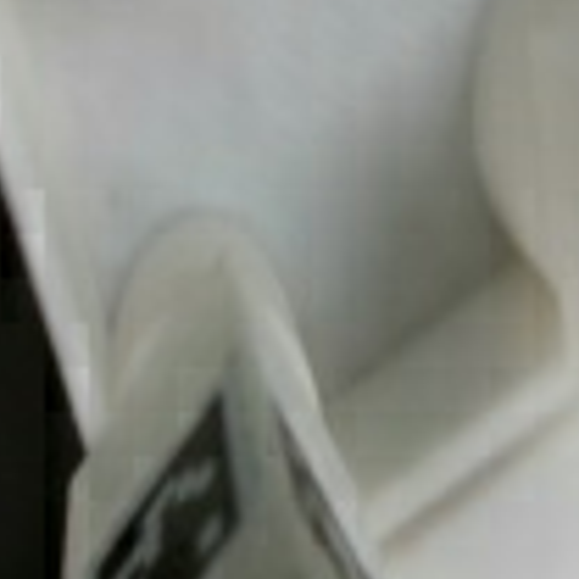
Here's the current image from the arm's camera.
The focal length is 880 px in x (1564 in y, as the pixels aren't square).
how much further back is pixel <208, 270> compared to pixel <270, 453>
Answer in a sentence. Compared with pixel <270, 453>, pixel <208, 270> is farther from the lens by 44 mm.
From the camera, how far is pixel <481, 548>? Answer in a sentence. Pixel <481, 548> sits 140 mm from the camera.
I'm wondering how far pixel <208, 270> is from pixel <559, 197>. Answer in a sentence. The vector from pixel <559, 197> to pixel <208, 270> has a length of 52 mm.
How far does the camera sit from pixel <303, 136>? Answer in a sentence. Measured from the camera, pixel <303, 136> is 152 mm away.
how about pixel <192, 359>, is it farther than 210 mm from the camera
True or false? false
